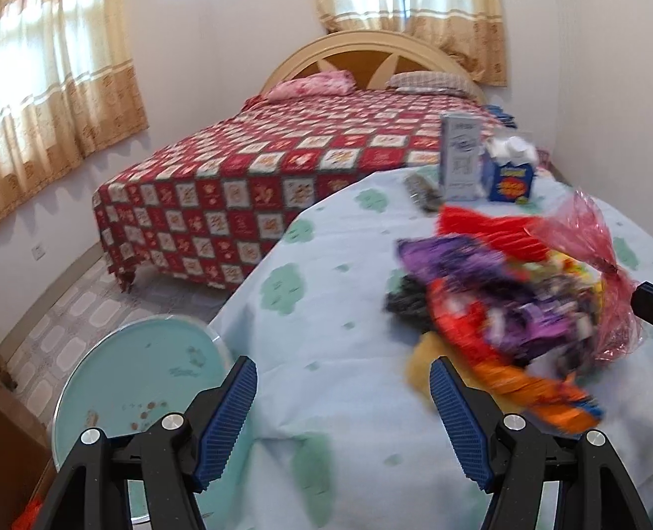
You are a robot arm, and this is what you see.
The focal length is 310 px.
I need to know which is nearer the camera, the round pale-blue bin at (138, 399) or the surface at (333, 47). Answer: The round pale-blue bin at (138, 399), it seems.
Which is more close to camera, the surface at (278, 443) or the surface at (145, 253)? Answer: Looks like the surface at (278, 443).
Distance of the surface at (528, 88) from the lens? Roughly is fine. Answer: The surface at (528, 88) sits about 179 cm away.
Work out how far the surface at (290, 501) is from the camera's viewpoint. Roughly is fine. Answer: Somewhere near 16 cm.
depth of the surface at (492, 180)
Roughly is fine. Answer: 40 cm or so.
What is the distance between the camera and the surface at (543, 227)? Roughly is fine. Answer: About 16 cm.
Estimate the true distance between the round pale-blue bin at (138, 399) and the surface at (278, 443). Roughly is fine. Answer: Looks like 25 cm.
